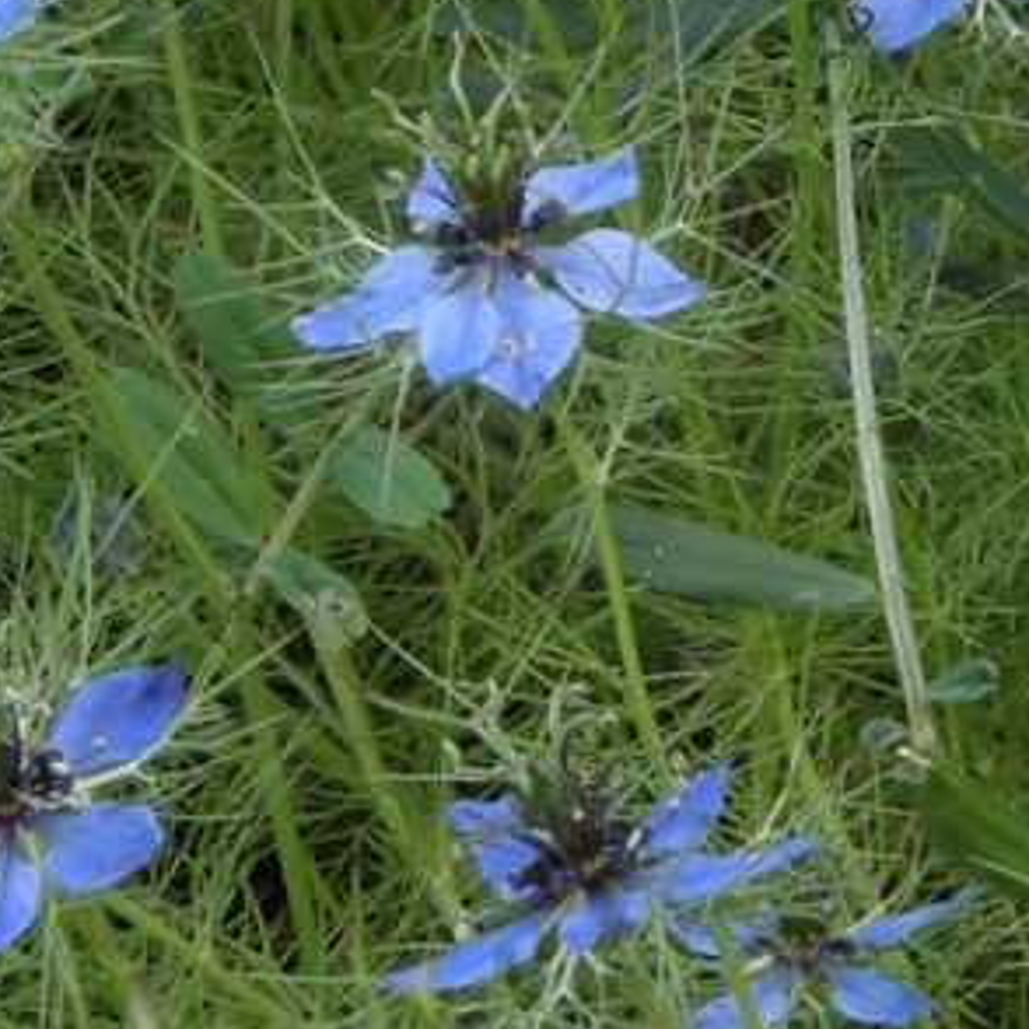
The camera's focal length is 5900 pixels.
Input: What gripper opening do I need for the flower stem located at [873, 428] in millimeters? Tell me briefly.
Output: Somewhere near 2 millimeters.
